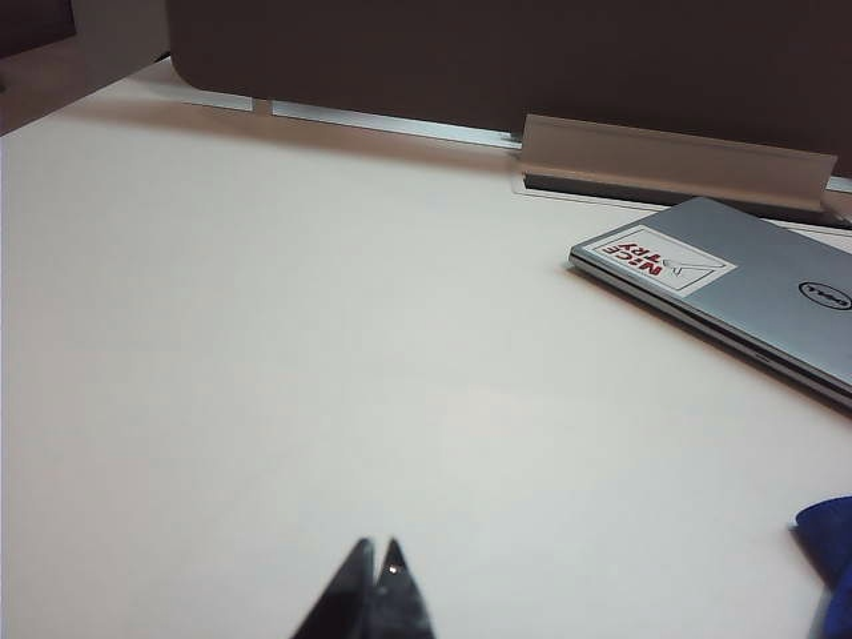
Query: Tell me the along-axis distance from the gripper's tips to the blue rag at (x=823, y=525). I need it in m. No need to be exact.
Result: 0.14 m along the approach axis.
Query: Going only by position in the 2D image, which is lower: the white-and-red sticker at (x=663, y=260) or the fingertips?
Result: In the 2D image, the fingertips appear lower than the white-and-red sticker at (x=663, y=260).
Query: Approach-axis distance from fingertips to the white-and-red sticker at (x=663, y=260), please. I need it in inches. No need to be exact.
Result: 15 in forward.
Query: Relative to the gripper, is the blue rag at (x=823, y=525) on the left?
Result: No.
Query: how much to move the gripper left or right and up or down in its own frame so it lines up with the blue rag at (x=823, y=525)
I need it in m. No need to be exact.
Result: The in-plane displacement from the gripper axis to the blue rag at (x=823, y=525) amounts to 0.19 m right and 0.14 m down.
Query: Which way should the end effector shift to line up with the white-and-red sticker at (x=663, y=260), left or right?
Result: Easy: right.
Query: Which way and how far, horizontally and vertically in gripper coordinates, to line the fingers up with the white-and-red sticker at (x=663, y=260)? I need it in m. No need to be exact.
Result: The gripper should go 0.19 m right and 0.11 m down.
